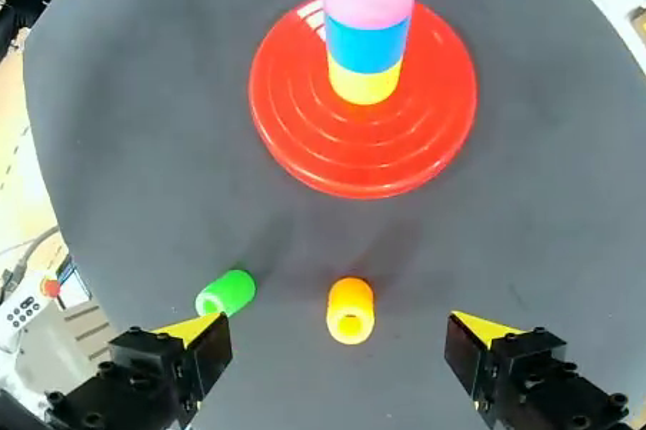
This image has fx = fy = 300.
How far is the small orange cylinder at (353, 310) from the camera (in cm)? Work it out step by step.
True size ≈ 2.7 cm
Endpoints: (328, 310), (373, 310)
Apparent size = 373 - 328 = 45 px
Depth = focal length × true size / apparent size = 300 × 2.7 / 45 = 18.0 cm
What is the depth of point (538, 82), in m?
0.212
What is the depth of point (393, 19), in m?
0.110
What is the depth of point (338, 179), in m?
0.197
